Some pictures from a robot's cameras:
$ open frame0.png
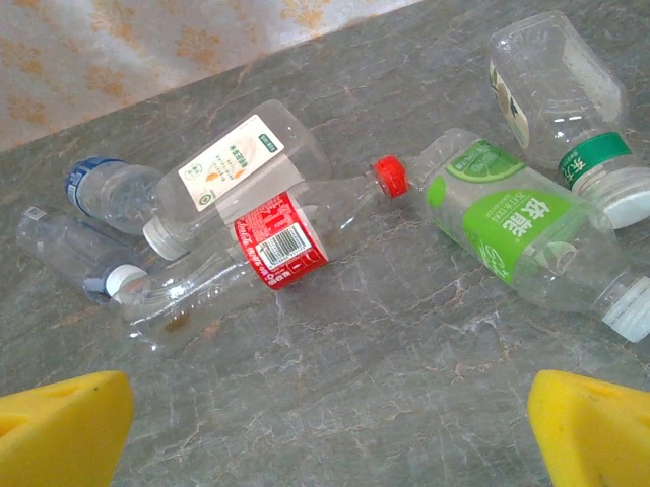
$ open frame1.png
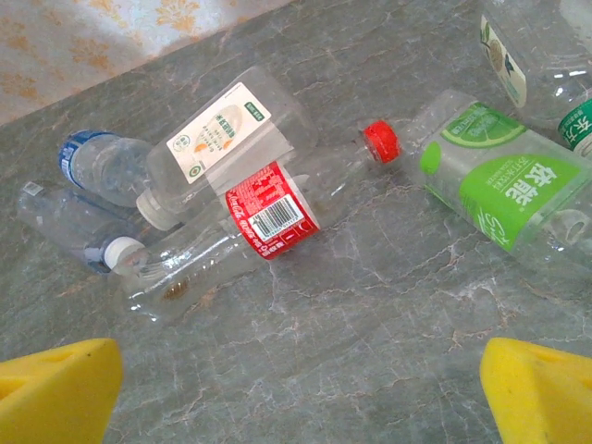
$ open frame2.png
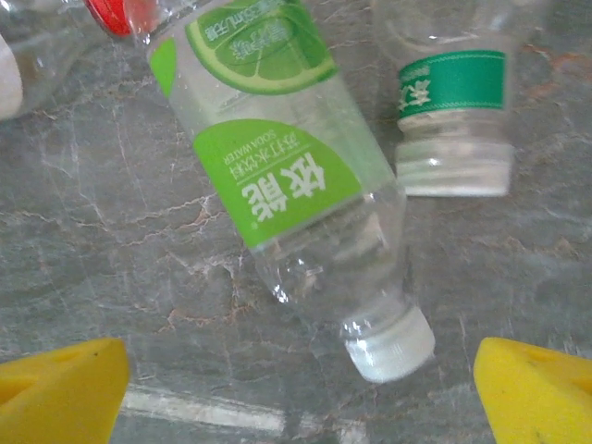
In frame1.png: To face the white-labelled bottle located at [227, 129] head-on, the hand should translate 0.061m left and 0.007m up.
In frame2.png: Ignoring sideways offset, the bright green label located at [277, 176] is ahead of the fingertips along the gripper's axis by 0.038m.
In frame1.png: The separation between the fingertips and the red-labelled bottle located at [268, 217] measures 0.158m.
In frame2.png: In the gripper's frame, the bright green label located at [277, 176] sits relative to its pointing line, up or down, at 0.035m up.
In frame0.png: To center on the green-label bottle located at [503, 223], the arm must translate right.
